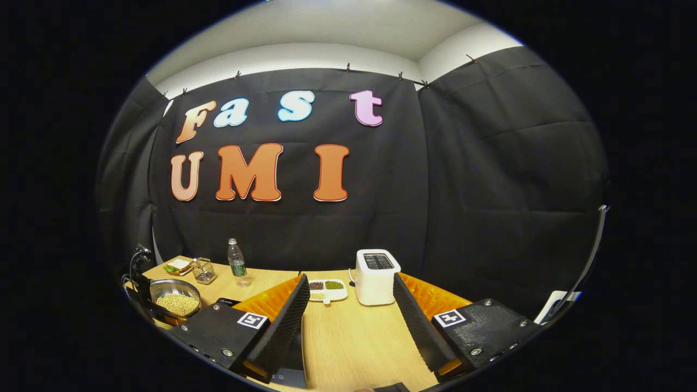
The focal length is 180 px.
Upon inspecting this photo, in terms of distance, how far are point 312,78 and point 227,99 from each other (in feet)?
1.871

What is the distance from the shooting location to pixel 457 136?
2.501ft

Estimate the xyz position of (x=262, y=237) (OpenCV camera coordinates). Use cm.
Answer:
(-45.8, 21.6, 81.7)

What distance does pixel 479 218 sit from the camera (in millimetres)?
651

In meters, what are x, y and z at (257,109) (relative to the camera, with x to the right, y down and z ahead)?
(-0.531, -0.596, 0.771)

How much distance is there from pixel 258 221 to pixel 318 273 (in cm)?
42.2

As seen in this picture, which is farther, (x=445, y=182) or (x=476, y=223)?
(x=445, y=182)

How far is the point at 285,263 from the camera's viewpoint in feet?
2.784

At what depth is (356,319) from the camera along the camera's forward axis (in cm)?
41.1

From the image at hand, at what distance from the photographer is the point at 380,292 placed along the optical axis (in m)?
0.458

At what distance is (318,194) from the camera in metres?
0.872

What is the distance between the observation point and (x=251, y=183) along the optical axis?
0.792 metres

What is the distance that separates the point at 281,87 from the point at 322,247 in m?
1.109

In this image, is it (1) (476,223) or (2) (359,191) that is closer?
(1) (476,223)

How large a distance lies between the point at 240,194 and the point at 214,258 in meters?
0.499

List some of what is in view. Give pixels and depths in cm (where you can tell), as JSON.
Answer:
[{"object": "white toaster", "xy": [375, 275], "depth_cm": 45.3}, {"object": "pot", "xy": [174, 299]}]

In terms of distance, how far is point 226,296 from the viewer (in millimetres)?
429
